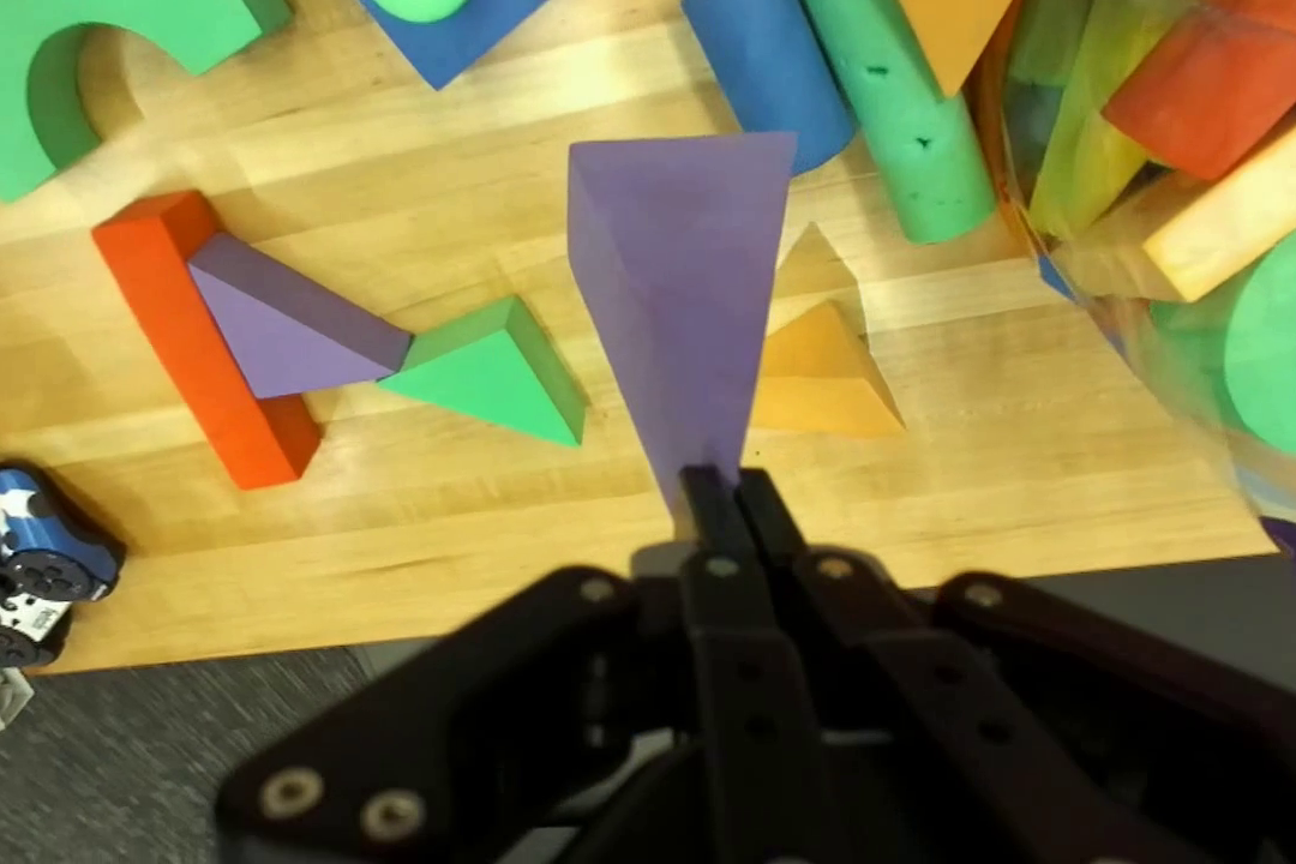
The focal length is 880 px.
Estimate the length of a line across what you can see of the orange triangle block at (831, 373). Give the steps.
Real size: about 5.9 cm
Edges: (827, 433), (836, 305)
Size in the image = sqrt((836 - 827)^2 + (433 - 305)^2) = 128 px
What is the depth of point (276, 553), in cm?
53.9
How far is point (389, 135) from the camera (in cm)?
38.5
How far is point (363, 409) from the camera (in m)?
0.47
